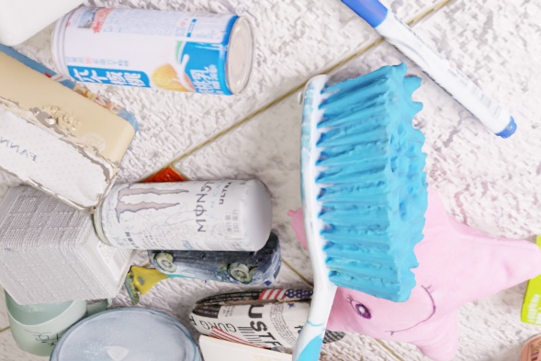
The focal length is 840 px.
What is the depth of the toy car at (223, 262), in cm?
74.0
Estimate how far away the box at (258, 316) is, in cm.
80.2
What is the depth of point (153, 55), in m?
0.552
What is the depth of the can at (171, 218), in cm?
71.0
